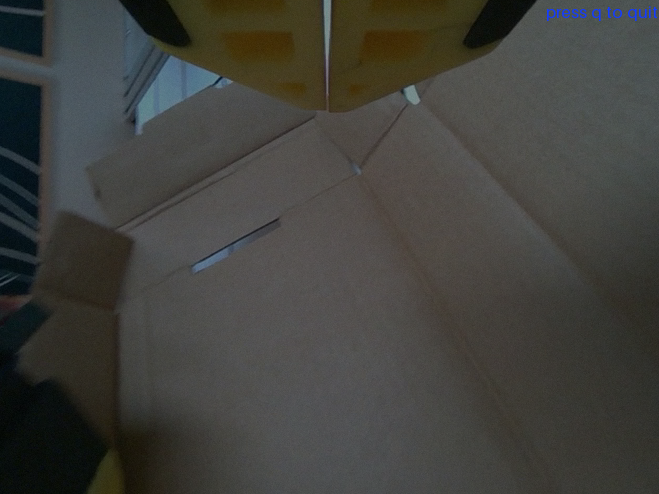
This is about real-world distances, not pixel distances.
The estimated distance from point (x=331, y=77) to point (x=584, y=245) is 110 mm.
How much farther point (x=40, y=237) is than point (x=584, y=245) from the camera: 437 mm.
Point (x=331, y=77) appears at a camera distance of 74 mm.
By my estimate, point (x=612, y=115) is 134 mm from the camera.
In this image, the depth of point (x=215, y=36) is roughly 62 mm.
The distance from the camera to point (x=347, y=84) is 77 mm.
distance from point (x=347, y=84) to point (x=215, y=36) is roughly 26 mm
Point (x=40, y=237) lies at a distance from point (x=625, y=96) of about 666 mm.
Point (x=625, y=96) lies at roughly 132 mm from the camera.
